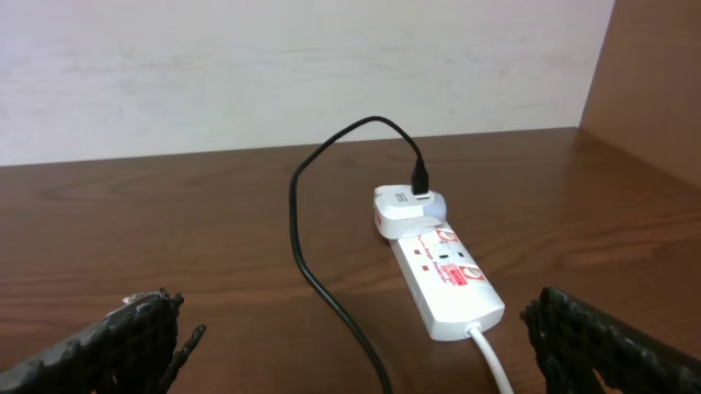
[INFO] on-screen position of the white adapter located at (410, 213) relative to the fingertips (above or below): above
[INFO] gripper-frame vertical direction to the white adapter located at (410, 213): down
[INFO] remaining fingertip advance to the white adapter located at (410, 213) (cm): 23
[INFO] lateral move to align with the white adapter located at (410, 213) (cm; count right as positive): 6
